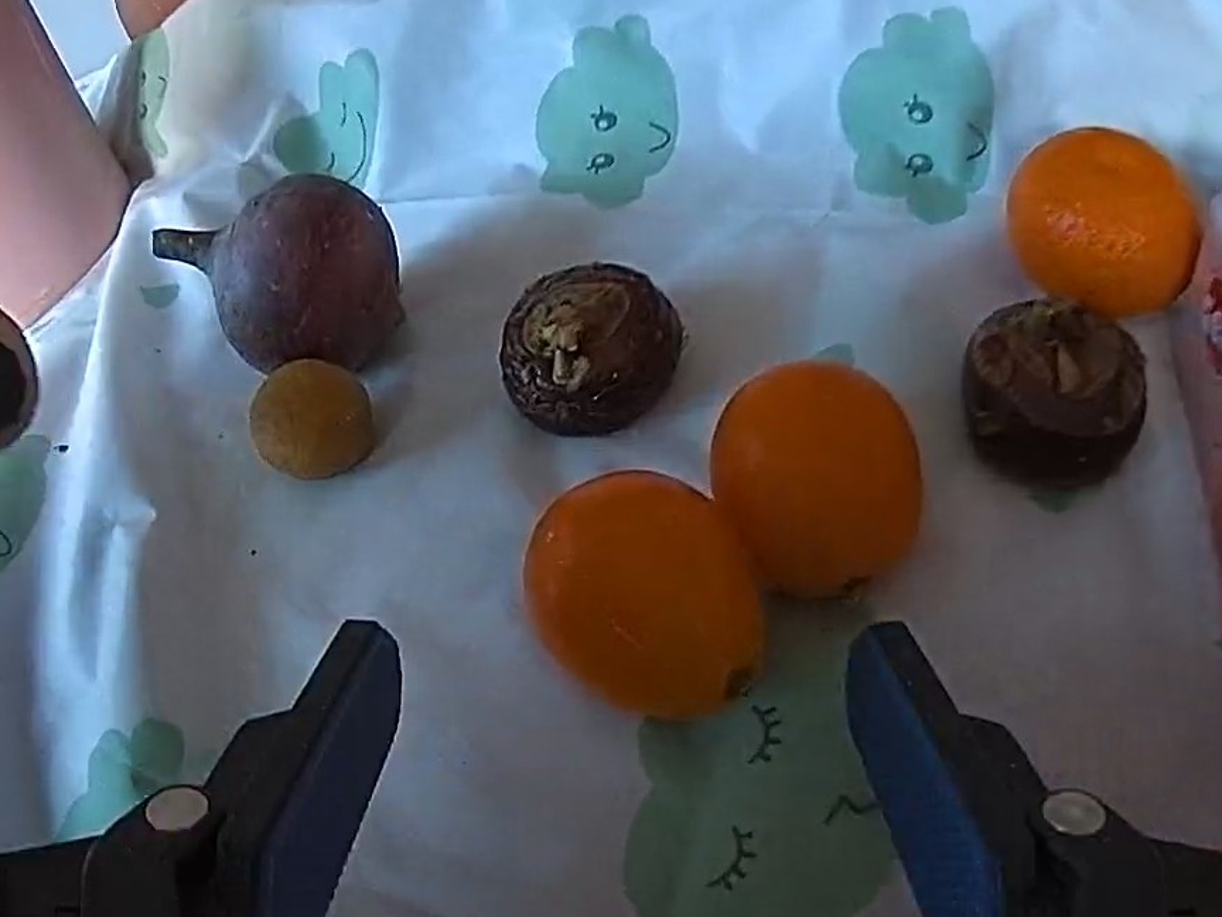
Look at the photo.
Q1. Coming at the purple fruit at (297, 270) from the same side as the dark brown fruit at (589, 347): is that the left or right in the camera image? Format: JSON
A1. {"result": "right"}

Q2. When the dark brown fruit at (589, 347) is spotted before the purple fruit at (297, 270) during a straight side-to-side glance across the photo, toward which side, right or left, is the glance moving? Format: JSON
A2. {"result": "left"}

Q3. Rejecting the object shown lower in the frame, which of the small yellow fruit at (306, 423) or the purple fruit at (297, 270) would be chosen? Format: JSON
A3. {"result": "the purple fruit"}

